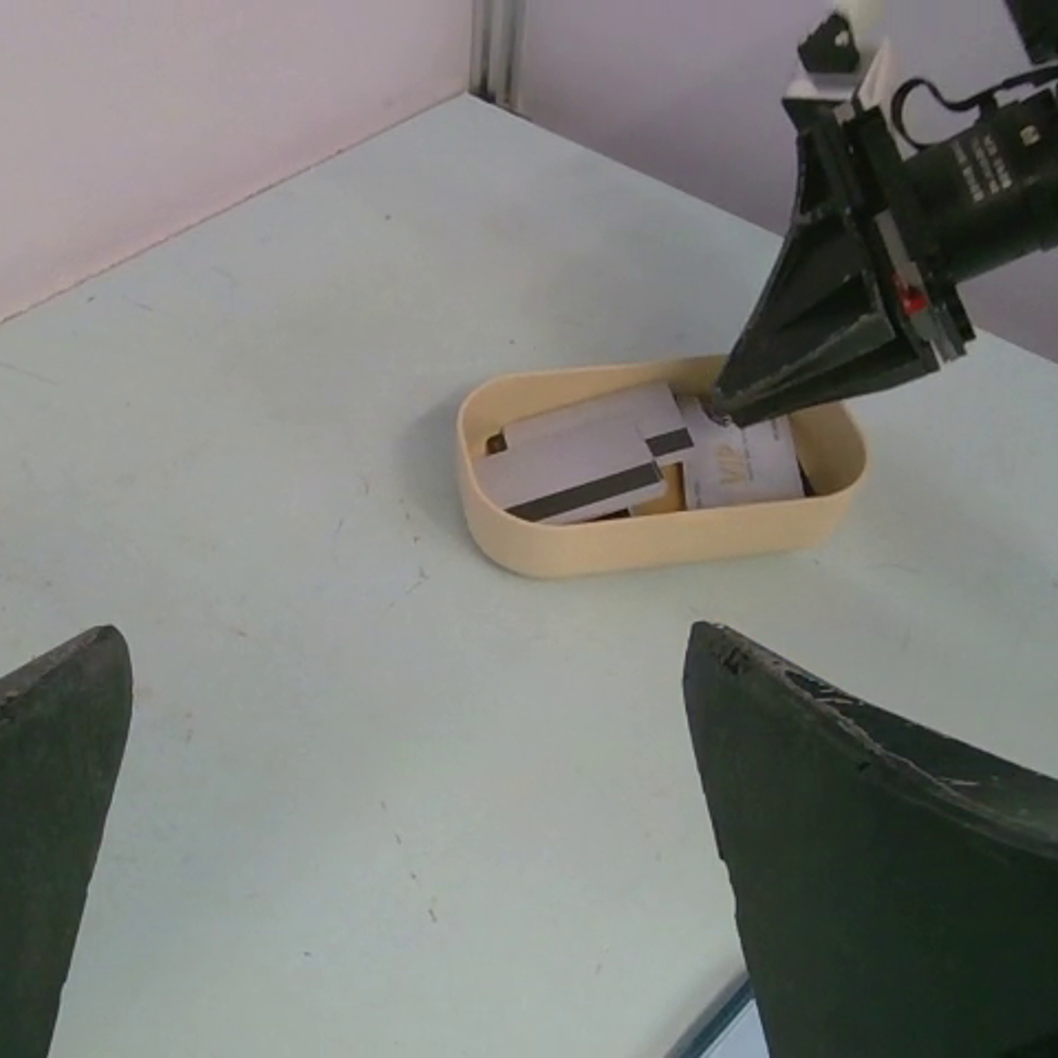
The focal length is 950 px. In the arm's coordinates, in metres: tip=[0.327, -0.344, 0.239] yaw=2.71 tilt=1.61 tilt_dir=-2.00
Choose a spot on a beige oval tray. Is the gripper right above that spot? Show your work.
Beige oval tray: at (746, 530)
Going straight down, the gripper lands at: (409, 1031)
Offset right in the picture ≈ 0.151 m
Offset up in the picture ≈ 0.198 m
Picture right, in the arm's axes = (cos(yaw), sin(yaw)) = (cos(2.71), sin(2.71)) = (-0.908, 0.418)
Picture up, in the arm's axes = (-sin(yaw), cos(yaw)) = (-0.418, -0.908)
Move = offset right · picture right + offset up · picture up = 0.151 · (-0.908, 0.418) + 0.198 · (-0.418, -0.908) = (-0.220, -0.117) m
Goal = tip + move = (0.327, -0.344) + (-0.220, -0.117) = (0.107, -0.461) m
Length of the move = √((-0.220)² + (-0.117)²) = 0.249 m
Lined up (within 0.02 m)? 0.249 ≥ 0.02, so no
